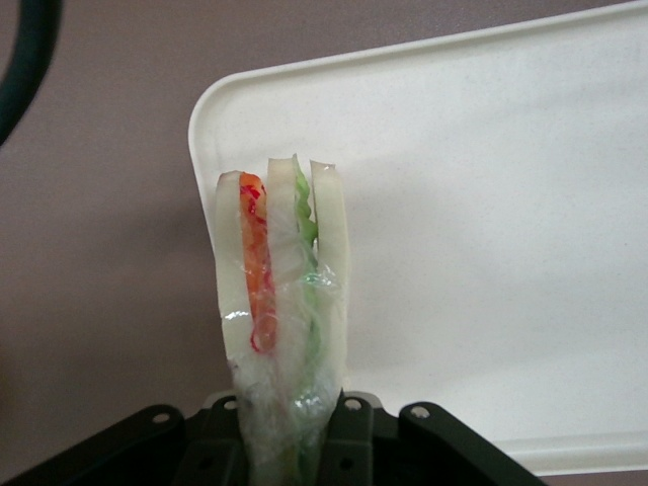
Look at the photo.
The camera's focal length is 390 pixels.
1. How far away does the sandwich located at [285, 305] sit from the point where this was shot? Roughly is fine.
Roughly 11 centimetres.
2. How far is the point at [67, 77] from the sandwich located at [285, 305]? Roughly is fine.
Estimated: 20 centimetres.
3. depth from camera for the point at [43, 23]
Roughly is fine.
Somewhere near 21 centimetres.
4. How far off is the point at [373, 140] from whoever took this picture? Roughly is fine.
Depth: 21 centimetres.
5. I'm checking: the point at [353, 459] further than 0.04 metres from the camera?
Yep.
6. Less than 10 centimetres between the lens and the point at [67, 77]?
Nope.
